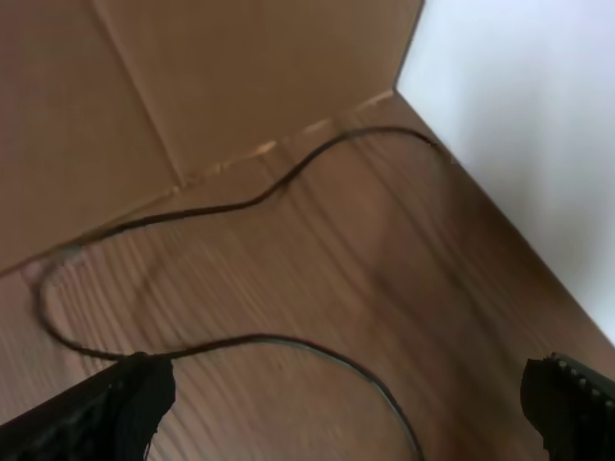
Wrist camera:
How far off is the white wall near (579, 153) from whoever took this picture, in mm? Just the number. 275
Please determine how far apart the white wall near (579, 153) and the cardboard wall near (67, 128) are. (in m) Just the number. 0.329
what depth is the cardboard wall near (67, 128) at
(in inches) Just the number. 9.8
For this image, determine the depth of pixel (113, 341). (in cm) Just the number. 31.0
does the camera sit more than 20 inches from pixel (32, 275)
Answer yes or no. no
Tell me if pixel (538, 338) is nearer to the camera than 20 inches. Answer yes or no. yes
